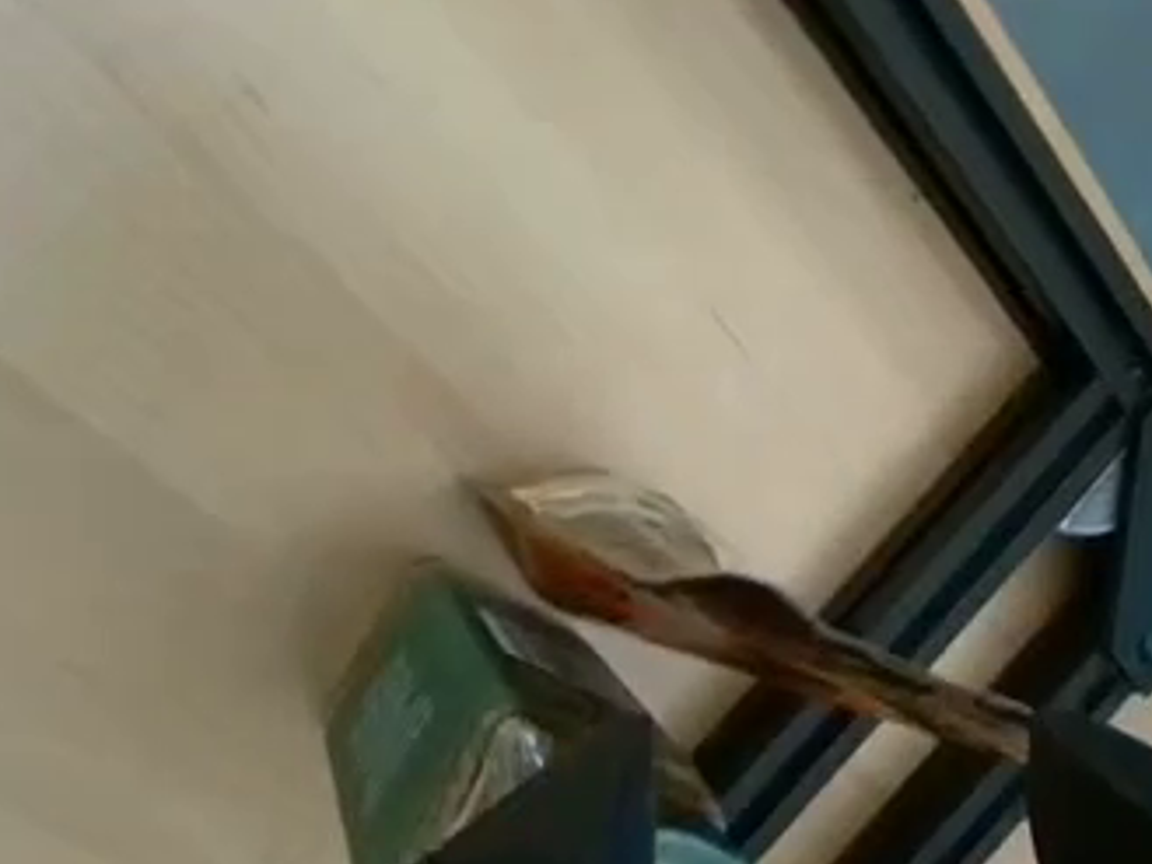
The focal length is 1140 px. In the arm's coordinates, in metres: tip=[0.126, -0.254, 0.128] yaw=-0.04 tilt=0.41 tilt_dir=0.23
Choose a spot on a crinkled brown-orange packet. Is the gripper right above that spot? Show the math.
Crinkled brown-orange packet: pixel (670, 578)
Spot straight below the gripper: (534, 531)
Offset right in the image ~ 0.018 m
Offset up in the image ~ -0.004 m
Image right, in the arm's axes = (cos(yaw), sin(yaw)) = (cos(-0.04), sin(-0.04)) = (0.999, -0.040)
Image up, in the arm's axes = (-sin(yaw), cos(yaw)) = (0.040, 0.999)
Move = offset right * image right + offset up * image up = 0.018 * (0.999, -0.040) + (-0.004) * (0.040, 0.999) = (0.018, -0.005) m
Goal = tip + move = (0.126, -0.254) + (0.018, -0.005) = (0.144, -0.259) m
Length of the move = sqrt(0.018**2 + (-0.005)**2) = 0.019 m
Lined up (within 0.02 m)? 0.019 < 0.02, so yes
